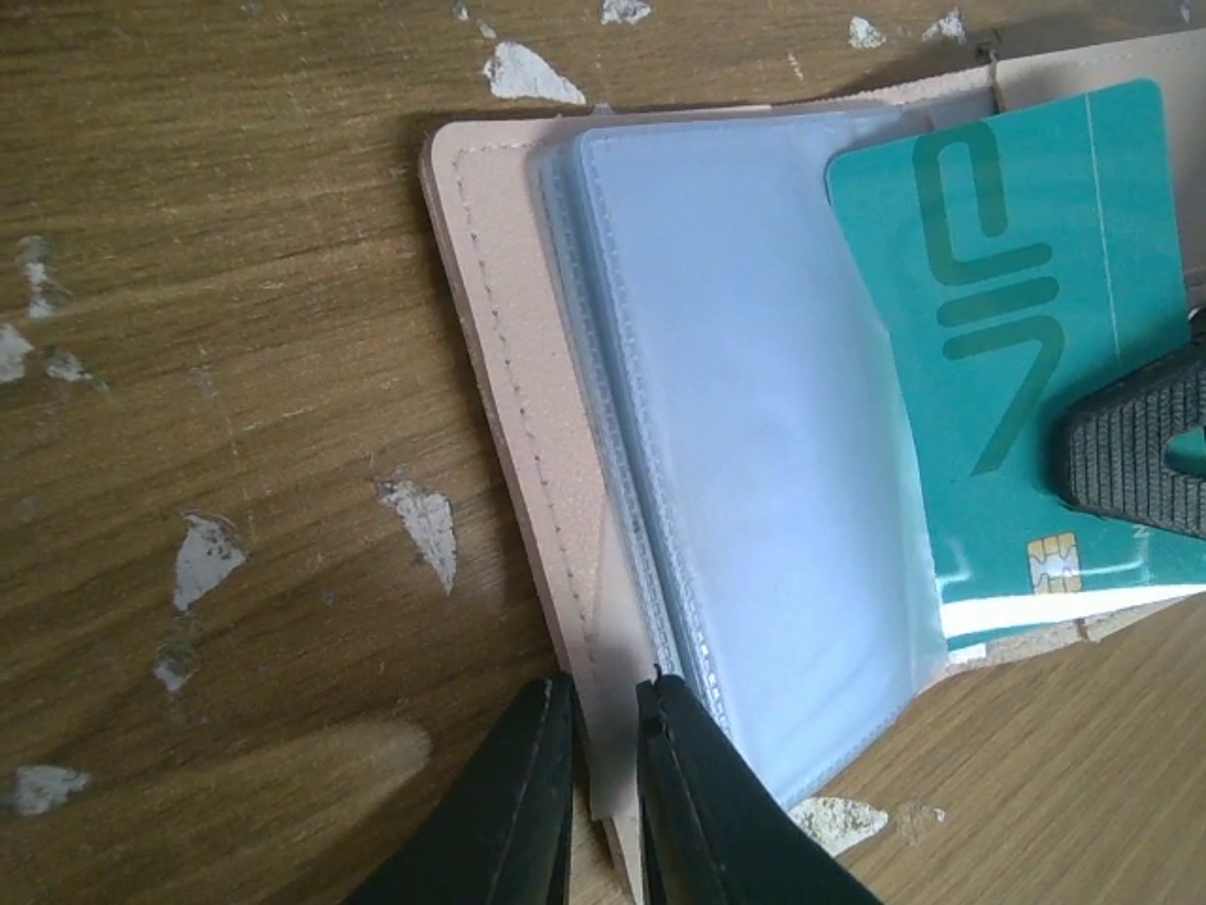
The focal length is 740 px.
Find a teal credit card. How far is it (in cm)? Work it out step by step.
Pixel: (1010, 236)
Endpoints: (905, 401), (1188, 330)
Apparent size = sqrt((1188 - 905)**2 + (401 - 330)**2) = 292 px
Physical size ~ 4.7 cm
Distance = focal length * physical size / apparent size = 740 * 4.7 / 292 = 11.9 cm
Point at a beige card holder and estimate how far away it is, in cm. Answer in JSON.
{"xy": [487, 217], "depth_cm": 8.9}
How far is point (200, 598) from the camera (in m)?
0.077
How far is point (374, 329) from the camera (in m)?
0.086
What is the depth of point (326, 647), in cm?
8.4
